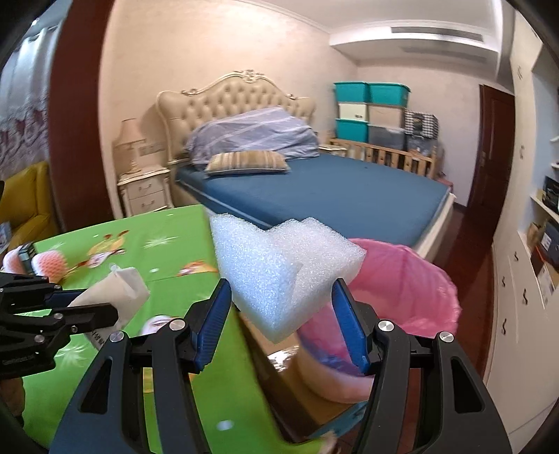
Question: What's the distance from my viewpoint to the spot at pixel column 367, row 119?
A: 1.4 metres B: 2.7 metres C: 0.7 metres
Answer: B

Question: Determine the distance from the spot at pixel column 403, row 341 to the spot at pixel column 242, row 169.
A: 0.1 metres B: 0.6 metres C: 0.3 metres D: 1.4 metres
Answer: D

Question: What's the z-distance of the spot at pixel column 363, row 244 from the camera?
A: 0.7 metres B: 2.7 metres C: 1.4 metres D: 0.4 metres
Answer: D

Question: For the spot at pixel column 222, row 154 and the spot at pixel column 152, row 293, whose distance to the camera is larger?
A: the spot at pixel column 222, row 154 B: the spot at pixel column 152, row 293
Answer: A

